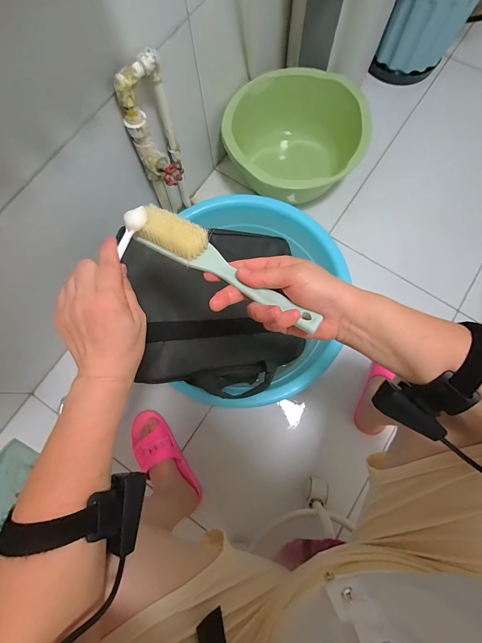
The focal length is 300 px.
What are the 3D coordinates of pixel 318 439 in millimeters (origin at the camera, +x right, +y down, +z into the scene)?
(210, 319, 807)

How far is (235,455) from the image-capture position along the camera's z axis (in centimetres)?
83.1

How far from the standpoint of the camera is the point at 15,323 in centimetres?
57.0

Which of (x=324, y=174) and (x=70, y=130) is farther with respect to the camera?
(x=324, y=174)

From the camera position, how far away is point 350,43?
0.73 meters

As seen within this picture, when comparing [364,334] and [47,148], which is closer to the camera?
[364,334]

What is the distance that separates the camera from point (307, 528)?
73.1 centimetres

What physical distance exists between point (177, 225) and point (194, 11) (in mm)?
495

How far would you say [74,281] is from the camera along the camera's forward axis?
0.973ft

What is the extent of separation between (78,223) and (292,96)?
0.62m

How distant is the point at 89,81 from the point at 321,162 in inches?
24.65

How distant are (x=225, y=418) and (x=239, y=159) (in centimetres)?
68.1

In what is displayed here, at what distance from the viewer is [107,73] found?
488 millimetres

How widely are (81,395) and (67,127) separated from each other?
43.8cm

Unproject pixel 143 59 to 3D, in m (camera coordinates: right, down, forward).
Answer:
(-0.153, -0.410, 0.481)

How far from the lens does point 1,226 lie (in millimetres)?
478

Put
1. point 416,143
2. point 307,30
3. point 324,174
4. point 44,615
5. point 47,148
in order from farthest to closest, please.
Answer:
1. point 416,143
2. point 324,174
3. point 307,30
4. point 47,148
5. point 44,615

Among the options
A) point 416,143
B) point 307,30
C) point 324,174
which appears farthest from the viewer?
point 416,143

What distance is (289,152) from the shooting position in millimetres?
867

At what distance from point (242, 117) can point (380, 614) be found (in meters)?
0.92

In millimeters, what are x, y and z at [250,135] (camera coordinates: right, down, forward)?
(26, -492, 808)

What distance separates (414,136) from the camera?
123.5 cm
